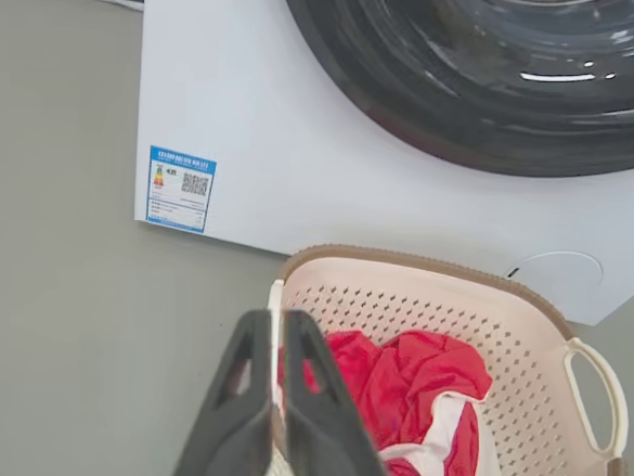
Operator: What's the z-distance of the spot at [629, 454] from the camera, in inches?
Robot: Approximately 24.4 inches.
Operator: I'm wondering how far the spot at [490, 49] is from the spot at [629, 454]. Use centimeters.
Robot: About 49.2 centimeters apart.
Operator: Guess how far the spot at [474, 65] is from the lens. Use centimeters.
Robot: The depth is 44.6 centimeters.
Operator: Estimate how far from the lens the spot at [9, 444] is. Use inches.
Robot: It's roughly 17.4 inches from the lens.
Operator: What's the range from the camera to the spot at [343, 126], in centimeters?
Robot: 49.9 centimeters, roughly.
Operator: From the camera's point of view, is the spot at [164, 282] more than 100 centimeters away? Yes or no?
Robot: No
